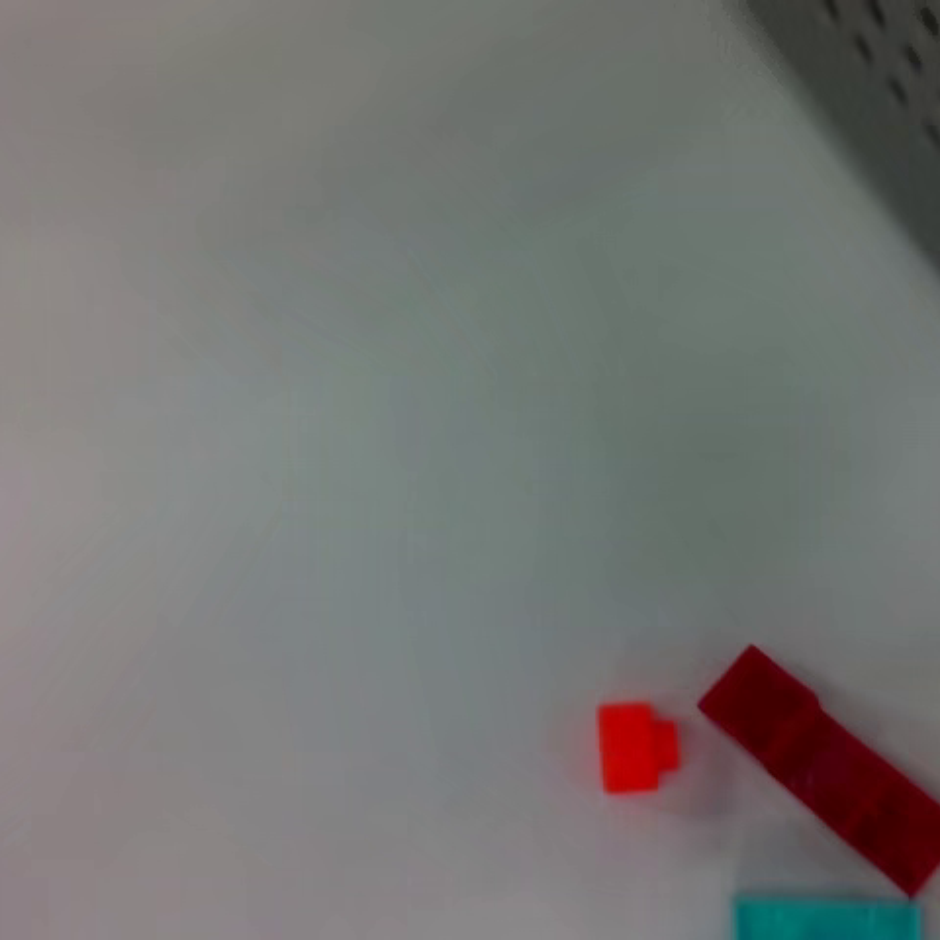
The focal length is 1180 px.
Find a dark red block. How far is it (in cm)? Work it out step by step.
Location: (831, 774)
Opposite edges: (803, 804), (858, 740)
Span in the image = sqrt((858 - 803)^2 + (804 - 740)^2) = 84 px
True span: about 1.6 cm
Depth = focal length * true span / span in the image = 1180 * 1.6 / 84 = 22.5 cm
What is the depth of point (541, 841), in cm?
22.4
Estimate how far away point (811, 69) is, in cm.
24.0
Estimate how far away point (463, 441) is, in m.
0.242
